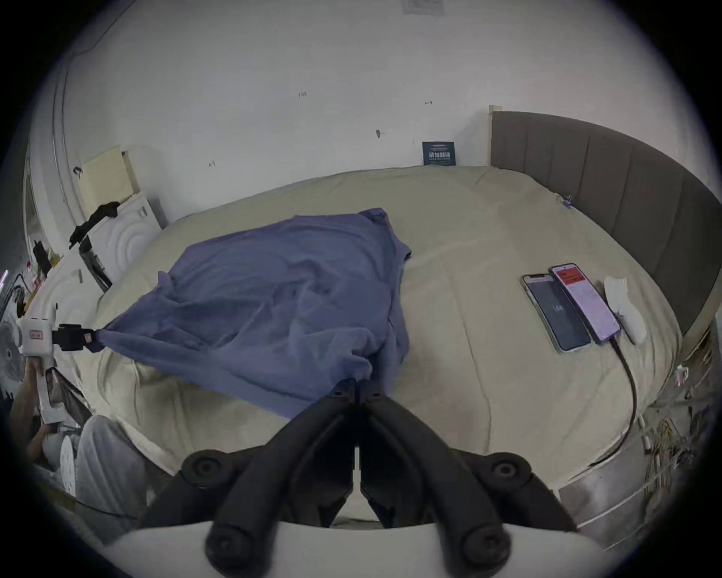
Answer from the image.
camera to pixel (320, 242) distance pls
~0.361 meters
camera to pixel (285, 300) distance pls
~0.279 meters
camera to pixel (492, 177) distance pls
~0.631 meters
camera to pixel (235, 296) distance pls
~0.291 meters
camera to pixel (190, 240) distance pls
~0.627 meters
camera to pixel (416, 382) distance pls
~0.200 meters
